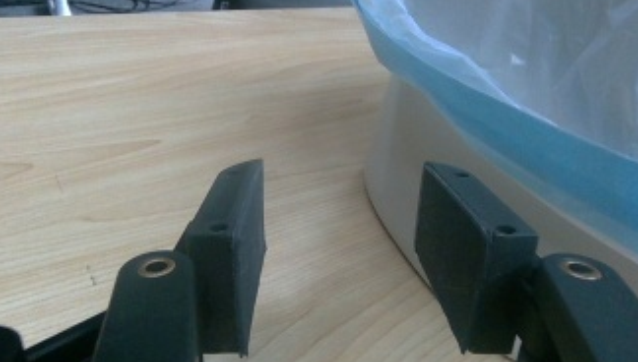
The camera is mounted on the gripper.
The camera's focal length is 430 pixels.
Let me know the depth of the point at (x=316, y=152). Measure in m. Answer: ~0.292 metres.
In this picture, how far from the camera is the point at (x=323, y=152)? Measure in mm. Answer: ~295 millimetres.
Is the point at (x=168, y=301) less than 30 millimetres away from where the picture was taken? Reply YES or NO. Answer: NO.
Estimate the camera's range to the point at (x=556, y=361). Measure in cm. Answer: ~6.8 centimetres.
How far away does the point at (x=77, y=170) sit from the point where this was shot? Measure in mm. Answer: ~231 millimetres.
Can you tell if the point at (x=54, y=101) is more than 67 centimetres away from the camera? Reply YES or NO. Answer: NO.
